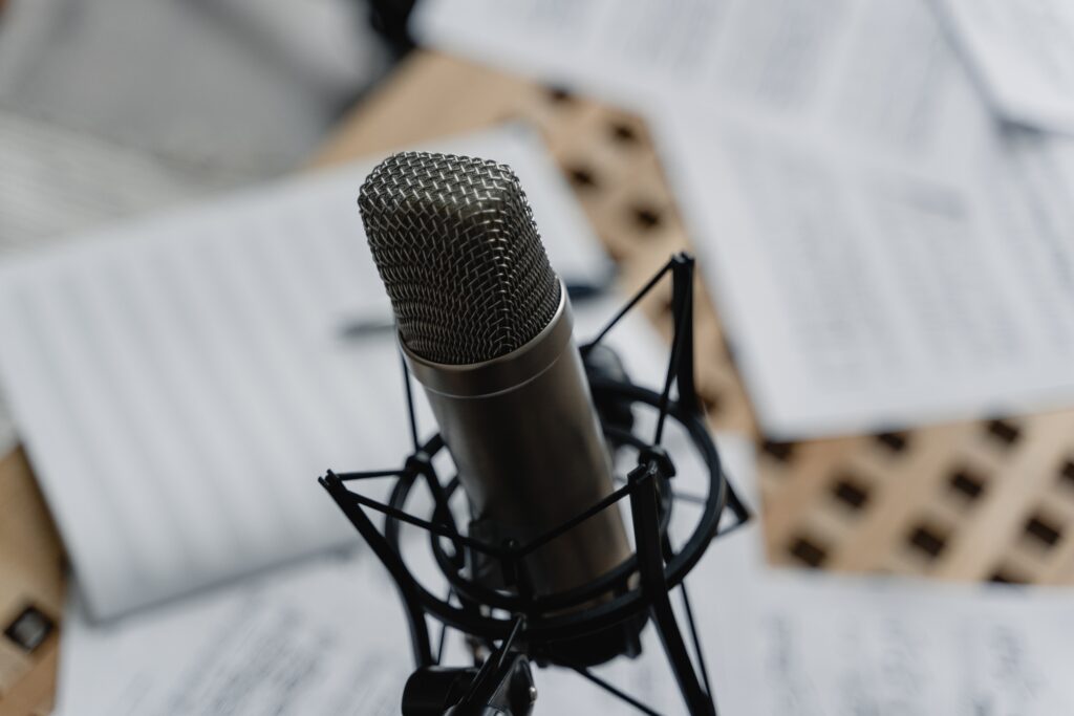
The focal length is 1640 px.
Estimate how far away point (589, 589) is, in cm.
52.8
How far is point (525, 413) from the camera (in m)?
0.489
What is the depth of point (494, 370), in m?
0.470
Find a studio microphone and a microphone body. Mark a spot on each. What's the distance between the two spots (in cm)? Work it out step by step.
Studio microphone: pixel (495, 362), depth ≈ 46.9 cm
Microphone body: pixel (530, 452), depth ≈ 50.2 cm
Offset in the image plane ≈ 2.9 cm
Depth offset = 50.2 − 46.9 = 3.3 cm
Distance = √(offset in the image plane² + depth offset²) = √(2.9² + 3.3²) = 4.4 cm
